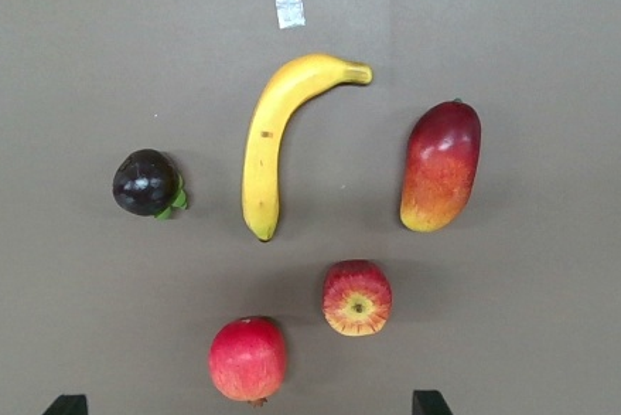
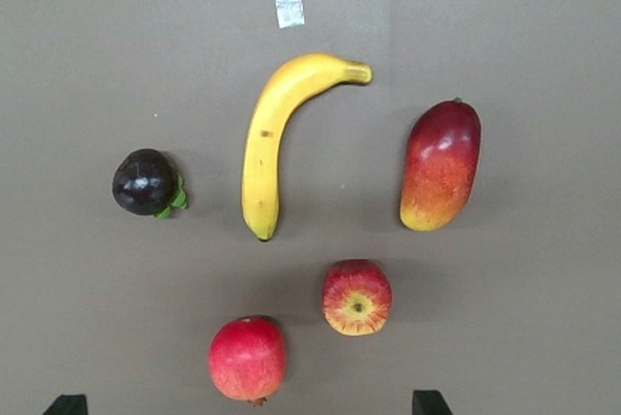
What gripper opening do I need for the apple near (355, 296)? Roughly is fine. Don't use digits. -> Sixty-three millimetres.
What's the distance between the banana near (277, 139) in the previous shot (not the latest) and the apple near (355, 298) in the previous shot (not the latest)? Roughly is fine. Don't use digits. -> One hundred sixty millimetres.
